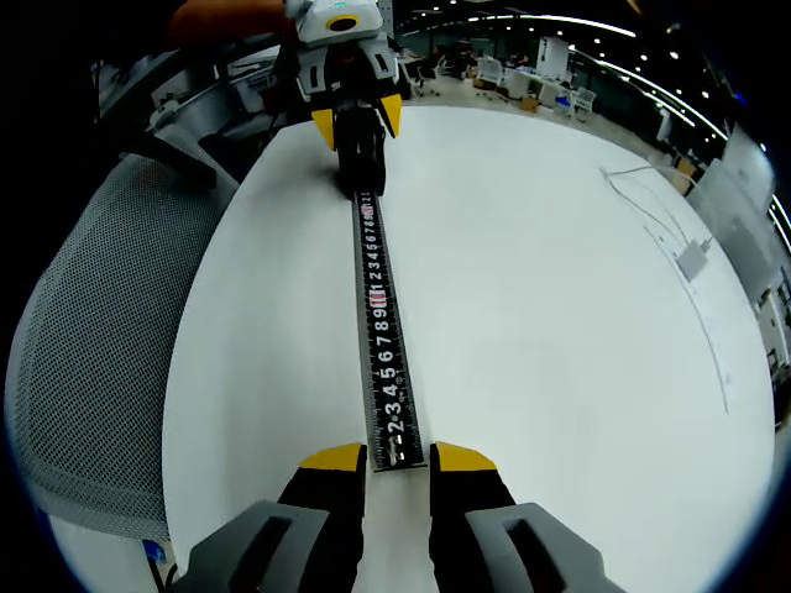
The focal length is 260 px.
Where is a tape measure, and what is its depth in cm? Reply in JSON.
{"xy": [393, 433], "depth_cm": 11.8}
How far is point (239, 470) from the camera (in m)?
0.115
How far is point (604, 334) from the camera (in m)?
0.155
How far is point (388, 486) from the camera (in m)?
0.115
